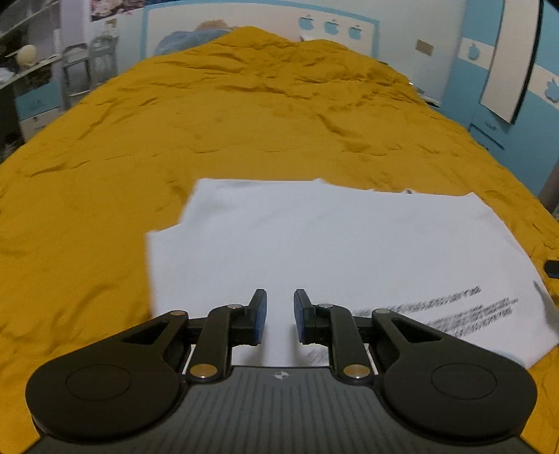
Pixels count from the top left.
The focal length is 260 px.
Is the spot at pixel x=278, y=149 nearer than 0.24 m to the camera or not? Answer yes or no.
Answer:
no
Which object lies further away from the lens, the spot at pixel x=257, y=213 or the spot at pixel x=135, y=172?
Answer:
the spot at pixel x=135, y=172
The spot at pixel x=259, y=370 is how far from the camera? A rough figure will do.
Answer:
0.06 m
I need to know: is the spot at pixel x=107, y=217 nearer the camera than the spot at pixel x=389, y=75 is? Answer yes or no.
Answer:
yes
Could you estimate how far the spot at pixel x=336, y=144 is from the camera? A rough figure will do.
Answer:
0.50 m
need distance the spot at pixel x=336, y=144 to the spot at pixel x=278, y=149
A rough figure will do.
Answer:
0.13 m
